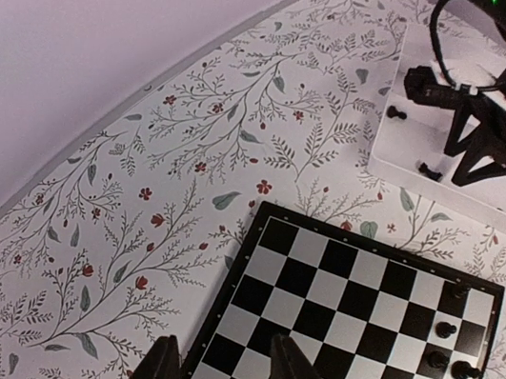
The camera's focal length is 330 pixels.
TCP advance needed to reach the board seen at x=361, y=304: 13.4 centimetres.
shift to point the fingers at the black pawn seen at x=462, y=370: Right by 21.8 centimetres / down by 15.6 centimetres.
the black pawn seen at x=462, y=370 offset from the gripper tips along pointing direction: 5.4 centimetres.
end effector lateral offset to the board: Right by 12.6 centimetres.
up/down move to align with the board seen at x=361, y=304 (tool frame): Down by 12.6 centimetres.
